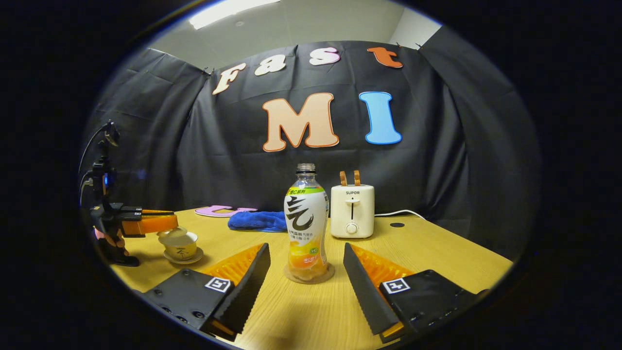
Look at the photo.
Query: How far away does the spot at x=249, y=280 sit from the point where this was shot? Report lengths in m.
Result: 0.079 m
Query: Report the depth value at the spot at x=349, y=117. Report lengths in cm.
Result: 70.8 cm
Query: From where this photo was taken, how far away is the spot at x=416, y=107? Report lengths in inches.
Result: 23.7 in
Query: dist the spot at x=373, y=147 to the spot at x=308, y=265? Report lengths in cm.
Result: 64.1 cm
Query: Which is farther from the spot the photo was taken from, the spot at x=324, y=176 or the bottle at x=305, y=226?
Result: the spot at x=324, y=176
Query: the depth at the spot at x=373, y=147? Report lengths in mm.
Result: 685 mm
